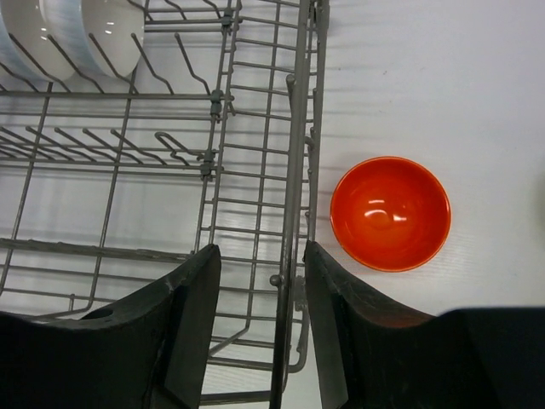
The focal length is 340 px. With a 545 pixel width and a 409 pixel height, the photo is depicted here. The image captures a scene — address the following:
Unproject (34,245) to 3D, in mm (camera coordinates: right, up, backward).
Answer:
(-281, -45, -390)

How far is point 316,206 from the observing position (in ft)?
1.197

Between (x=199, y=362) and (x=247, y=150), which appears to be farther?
(x=247, y=150)

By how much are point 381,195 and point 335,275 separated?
0.878 feet

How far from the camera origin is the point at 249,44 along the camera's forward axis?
1.322 ft

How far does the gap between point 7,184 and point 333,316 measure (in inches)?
18.99

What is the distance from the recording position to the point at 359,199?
352mm

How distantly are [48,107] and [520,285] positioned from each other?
58.0 centimetres

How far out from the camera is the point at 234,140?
382mm

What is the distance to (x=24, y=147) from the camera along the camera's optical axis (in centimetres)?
40.6

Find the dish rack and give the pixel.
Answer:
[300,153]

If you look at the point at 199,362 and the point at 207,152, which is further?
the point at 207,152

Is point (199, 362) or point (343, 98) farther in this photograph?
point (343, 98)

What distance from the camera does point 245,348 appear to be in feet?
1.169

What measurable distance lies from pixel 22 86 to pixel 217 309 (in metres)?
0.377

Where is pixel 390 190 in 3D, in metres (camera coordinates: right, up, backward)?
(0.120, 0.017, -0.348)

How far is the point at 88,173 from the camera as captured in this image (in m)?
0.404

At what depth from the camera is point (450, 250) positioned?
35.6cm

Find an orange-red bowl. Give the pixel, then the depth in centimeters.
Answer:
(390,213), 34.9 centimeters
